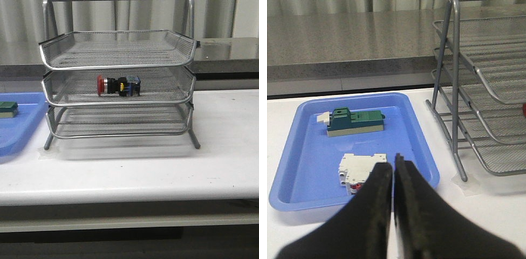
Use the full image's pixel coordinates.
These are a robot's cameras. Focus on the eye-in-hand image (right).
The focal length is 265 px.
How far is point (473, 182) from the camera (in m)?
0.447
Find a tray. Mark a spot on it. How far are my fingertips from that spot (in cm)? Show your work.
Where the fingertips would meet: pixel (392, 194), depth ≈ 11.6 cm
Tray: pixel (300, 178), depth ≈ 45.9 cm
Ahead = object depth − fingertip depth = 45.9 − 11.6 = 34.3 cm
Right of the fingertips ≈ -15.8 cm
Down from the fingertips ≈ 7.0 cm
Distance = √(ahead² + right² + down²) = √(34.3² + (-15.8)² + 7.0²) = 38.4 cm
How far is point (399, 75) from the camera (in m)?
0.709
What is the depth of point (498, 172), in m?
0.402
